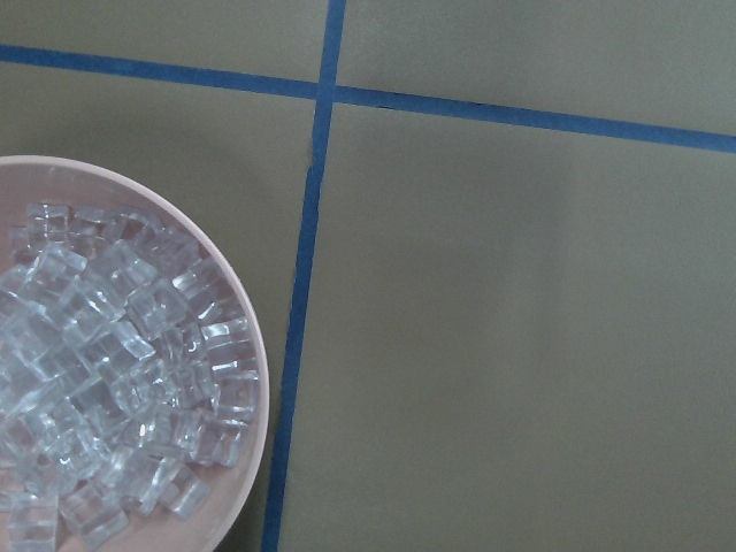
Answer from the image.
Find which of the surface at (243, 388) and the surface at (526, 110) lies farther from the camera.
The more distant is the surface at (526, 110).
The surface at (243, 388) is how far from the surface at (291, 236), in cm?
Somewhere around 9.7 centimetres.
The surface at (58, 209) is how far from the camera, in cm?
26.6 centimetres, roughly.
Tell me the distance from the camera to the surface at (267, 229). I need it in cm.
Roughly 31.7 centimetres from the viewpoint.
